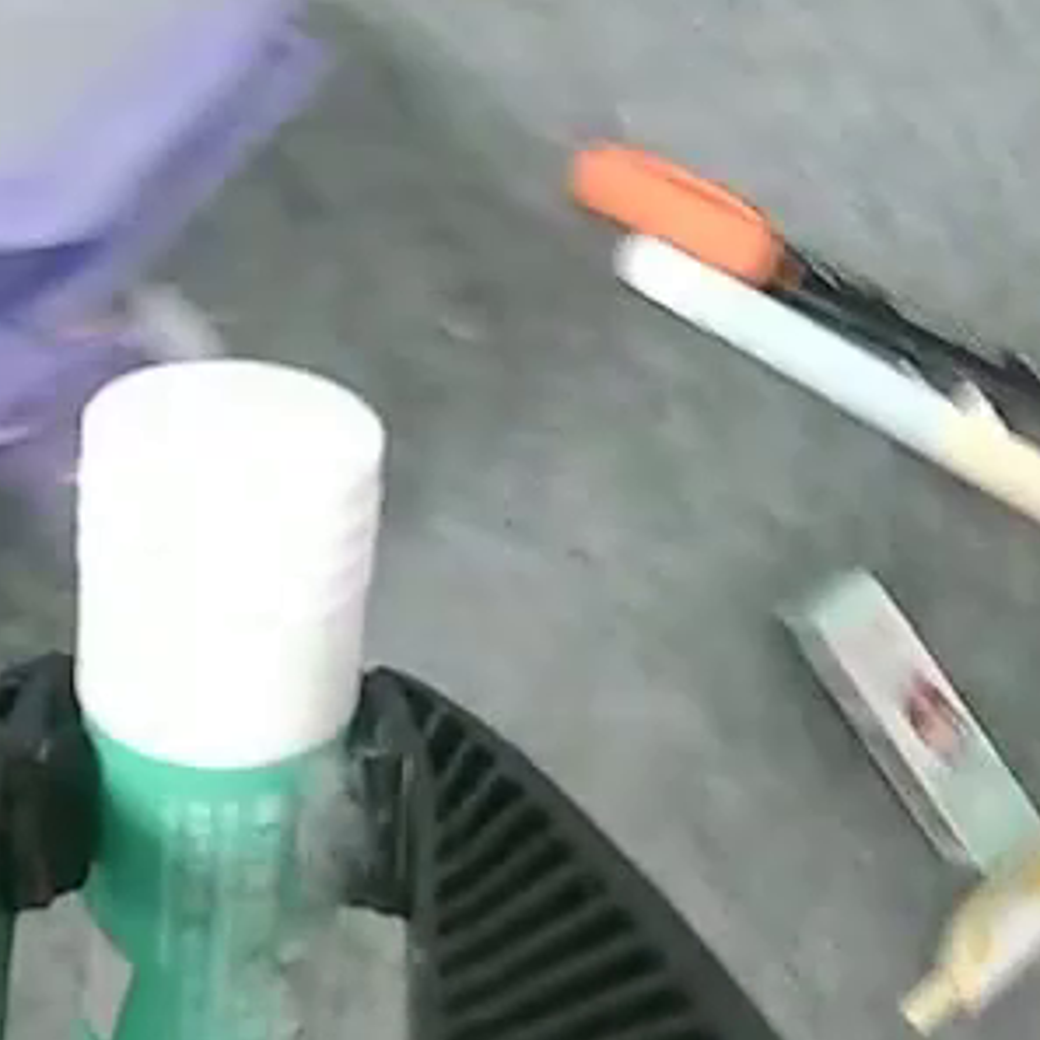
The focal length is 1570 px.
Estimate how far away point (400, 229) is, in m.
0.32
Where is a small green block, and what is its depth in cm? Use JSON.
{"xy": [912, 723], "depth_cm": 30.2}
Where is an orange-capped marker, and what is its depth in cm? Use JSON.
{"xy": [859, 320], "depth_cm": 31.7}
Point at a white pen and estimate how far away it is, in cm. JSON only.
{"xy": [929, 425], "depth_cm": 31.6}
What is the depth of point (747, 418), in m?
0.32
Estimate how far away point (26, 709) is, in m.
0.12
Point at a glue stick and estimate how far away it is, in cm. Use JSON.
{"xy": [229, 537], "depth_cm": 11.3}
